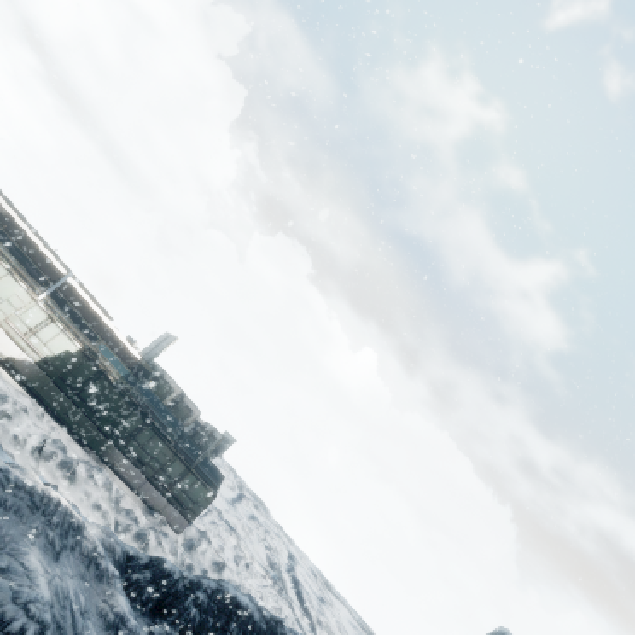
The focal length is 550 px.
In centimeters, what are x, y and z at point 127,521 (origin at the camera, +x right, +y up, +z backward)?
(-819, -885, -2823)

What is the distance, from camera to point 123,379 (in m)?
31.6

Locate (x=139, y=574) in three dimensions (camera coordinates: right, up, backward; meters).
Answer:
(-5.53, -8.15, -20.66)

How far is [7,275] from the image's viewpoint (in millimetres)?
28240

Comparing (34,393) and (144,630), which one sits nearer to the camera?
(144,630)

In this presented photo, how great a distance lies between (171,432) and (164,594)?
1234 centimetres

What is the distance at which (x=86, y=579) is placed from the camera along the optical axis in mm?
16670

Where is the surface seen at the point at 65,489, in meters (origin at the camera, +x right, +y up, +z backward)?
(-9.85, -6.61, -25.56)

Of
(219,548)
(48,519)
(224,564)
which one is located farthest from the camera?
(219,548)

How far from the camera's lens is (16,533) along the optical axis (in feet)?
47.6

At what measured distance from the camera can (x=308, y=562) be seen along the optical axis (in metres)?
67.0

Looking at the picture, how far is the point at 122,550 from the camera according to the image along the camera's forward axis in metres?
20.5

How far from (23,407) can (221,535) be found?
21.3 meters

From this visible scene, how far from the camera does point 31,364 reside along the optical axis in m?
29.2

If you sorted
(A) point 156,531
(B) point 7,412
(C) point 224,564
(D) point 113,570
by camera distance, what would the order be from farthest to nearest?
(C) point 224,564
(A) point 156,531
(B) point 7,412
(D) point 113,570

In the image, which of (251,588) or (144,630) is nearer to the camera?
(144,630)

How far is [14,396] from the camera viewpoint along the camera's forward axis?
2647 cm

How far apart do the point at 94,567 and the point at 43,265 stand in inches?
732

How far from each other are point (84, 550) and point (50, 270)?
18.3 meters

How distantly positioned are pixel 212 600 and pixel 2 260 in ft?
59.5

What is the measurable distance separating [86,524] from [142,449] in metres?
13.1

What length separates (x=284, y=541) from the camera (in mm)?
61374
